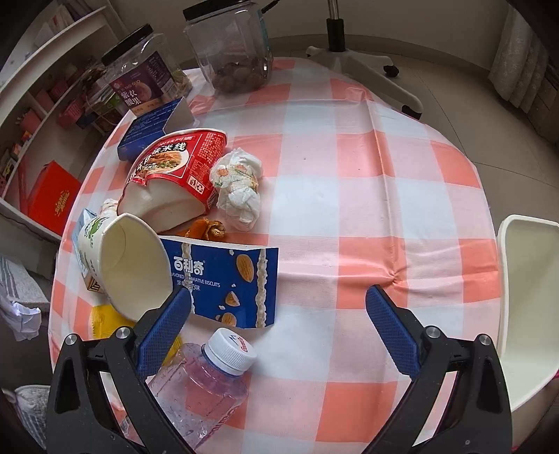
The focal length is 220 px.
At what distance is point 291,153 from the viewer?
203 millimetres

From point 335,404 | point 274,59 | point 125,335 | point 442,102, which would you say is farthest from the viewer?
point 442,102

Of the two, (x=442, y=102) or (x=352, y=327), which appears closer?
(x=352, y=327)

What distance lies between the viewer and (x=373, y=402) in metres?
0.108

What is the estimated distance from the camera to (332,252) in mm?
158

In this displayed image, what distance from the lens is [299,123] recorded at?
0.217 meters

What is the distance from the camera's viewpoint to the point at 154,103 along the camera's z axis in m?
0.262

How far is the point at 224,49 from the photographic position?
205 millimetres

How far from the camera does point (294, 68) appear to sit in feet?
0.913

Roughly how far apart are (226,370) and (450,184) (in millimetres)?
242

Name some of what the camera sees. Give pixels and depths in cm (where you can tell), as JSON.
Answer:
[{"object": "noodle bowl", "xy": [175, 171], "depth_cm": 15.7}, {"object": "blue biscuit box", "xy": [227, 279], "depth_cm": 13.3}, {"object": "white bin", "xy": [528, 297]}, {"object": "crumpled tissue", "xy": [238, 185], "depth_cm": 15.8}, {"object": "bottle", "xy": [206, 381], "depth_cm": 9.9}, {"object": "paper cup", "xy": [129, 265]}]

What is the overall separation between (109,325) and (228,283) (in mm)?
147

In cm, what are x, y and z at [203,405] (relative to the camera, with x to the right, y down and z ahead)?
(-4.5, 10.5, 8.9)

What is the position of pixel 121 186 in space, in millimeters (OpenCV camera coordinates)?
(-232, -62, 249)

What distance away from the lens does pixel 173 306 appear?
0.287 ft

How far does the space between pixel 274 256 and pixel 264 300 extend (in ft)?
0.101

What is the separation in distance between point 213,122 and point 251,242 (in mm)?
178

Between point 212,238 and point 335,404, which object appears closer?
point 335,404
